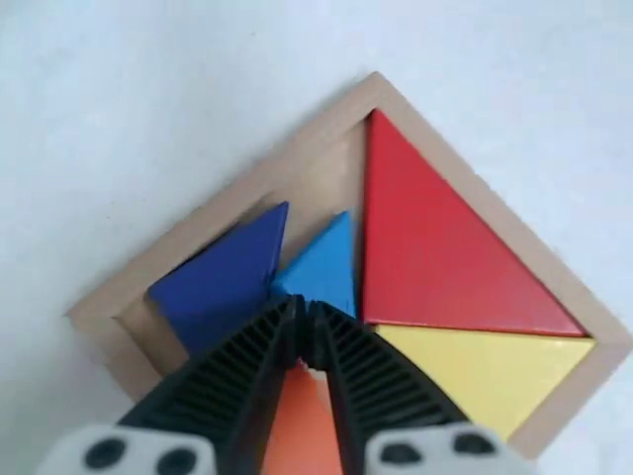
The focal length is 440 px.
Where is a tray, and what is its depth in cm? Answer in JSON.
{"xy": [229, 203], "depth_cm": 14.1}
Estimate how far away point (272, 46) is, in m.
0.154
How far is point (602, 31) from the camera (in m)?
0.170
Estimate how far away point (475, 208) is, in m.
0.145
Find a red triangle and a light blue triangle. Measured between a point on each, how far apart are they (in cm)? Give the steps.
Red triangle: at (435, 248), depth ≈ 14.0 cm
Light blue triangle: at (325, 268), depth ≈ 13.5 cm
Difference across the image ≈ 3.5 cm
Depth difference = 14.0 - 13.5 = 0.5 cm
Distance = √(difference across the image² + depth difference²) = √(3.5² + 0.5²) = 3.5 cm
